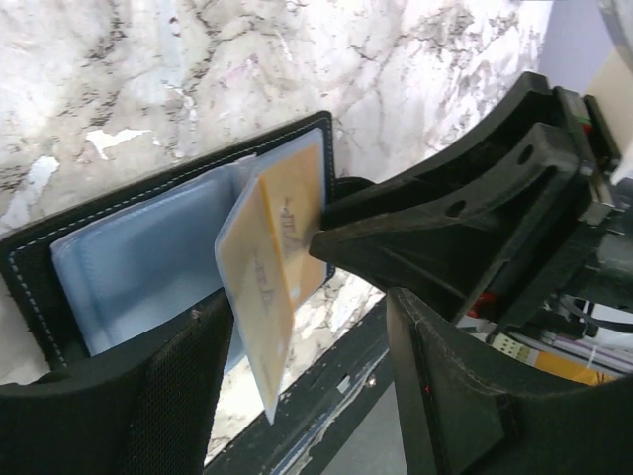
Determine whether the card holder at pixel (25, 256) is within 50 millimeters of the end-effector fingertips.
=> No.
